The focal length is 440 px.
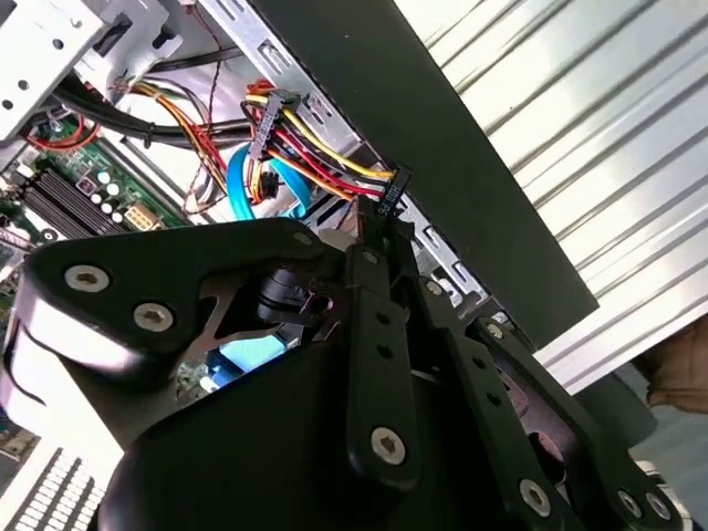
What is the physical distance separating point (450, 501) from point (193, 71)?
323 mm

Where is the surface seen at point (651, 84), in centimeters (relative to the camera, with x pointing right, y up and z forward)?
(23.3, 13.9, 33.7)

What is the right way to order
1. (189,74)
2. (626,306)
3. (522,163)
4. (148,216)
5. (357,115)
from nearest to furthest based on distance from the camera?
(357,115), (189,74), (148,216), (522,163), (626,306)

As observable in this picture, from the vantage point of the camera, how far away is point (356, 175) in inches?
6.81

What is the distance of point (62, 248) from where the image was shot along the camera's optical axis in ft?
0.237

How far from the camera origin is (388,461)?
61 millimetres

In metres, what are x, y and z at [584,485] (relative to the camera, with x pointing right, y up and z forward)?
(0.046, -0.044, 0.085)

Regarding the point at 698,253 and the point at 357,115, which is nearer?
the point at 357,115

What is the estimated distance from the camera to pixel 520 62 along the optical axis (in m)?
0.324

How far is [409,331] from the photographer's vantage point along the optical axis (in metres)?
0.116

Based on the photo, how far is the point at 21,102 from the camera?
16.0 centimetres

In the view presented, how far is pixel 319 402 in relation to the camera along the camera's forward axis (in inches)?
2.91

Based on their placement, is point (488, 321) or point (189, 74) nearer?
point (488, 321)

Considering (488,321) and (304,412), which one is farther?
(488,321)

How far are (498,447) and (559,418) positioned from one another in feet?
0.109

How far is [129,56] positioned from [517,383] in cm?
26.6

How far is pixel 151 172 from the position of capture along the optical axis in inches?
13.13

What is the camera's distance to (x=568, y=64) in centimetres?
32.7

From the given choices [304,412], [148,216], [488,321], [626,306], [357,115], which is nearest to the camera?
[304,412]

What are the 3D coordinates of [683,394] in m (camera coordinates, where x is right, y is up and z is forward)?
(0.519, -0.206, 0.679)

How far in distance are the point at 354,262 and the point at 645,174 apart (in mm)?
366

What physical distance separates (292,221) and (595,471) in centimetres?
8.7

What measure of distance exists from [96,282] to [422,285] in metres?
0.082
